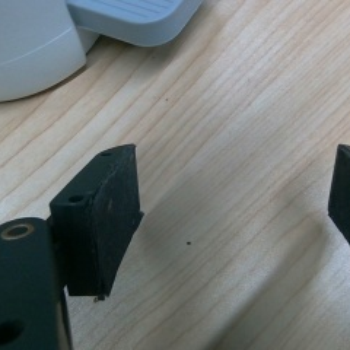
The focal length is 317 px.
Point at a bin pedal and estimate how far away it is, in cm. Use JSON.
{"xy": [133, 19], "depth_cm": 10.5}
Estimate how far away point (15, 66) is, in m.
0.109
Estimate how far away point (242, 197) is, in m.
0.113
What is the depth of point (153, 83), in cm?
13.1
